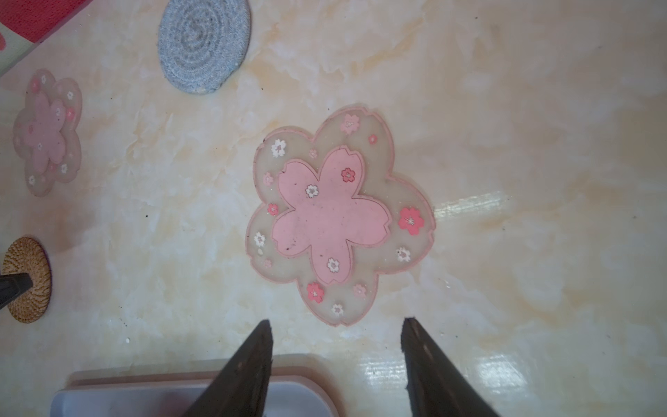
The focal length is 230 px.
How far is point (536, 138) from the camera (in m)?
0.142
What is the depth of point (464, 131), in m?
0.154
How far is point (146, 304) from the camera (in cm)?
24.9
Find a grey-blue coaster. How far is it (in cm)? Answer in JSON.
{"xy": [205, 28], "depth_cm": 21.6}
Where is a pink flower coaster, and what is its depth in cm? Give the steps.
Pixel: (341, 225)
Opposite edges: (282, 127), (374, 297)
Size in the image = √((374 − 282)² + (297 − 127)²) = 193 px
Real size ≈ 14.6 cm
Distance from the camera = focal length × real size / size in the image = 230 × 14.6 / 193 = 17.4 cm
